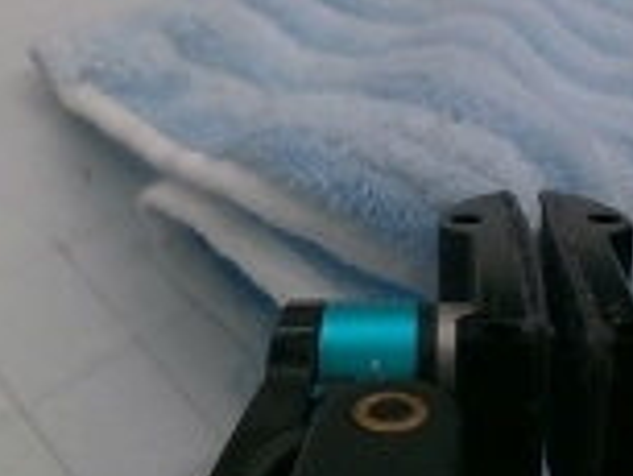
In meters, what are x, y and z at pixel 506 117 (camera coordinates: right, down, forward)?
(0.033, -0.021, 0.154)

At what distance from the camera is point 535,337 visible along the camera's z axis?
7.8cm

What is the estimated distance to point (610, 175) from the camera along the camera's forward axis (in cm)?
14.3

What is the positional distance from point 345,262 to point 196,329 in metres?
0.028

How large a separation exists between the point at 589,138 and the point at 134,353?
0.275 ft

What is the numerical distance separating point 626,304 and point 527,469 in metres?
0.017

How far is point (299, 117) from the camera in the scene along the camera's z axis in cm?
15.4

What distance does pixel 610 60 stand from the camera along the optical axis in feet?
0.574

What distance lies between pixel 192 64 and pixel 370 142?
5.7 cm

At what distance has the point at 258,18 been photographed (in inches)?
7.69

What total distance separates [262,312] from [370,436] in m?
0.080

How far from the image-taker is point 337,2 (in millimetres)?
200

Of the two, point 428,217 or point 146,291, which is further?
point 146,291

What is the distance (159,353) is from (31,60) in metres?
0.077

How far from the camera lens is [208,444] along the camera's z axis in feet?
0.447

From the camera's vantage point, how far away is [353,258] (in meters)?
0.136

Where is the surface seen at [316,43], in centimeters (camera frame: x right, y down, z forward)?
(0.1, -4.1, 19.0)

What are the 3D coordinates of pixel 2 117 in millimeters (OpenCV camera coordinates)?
(-58, -23, 179)

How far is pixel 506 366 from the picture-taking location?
77 mm

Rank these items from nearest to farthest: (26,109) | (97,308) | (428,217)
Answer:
(428,217) < (97,308) < (26,109)

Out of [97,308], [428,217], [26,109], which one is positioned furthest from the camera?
[26,109]

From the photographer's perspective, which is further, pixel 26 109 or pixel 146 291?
pixel 26 109
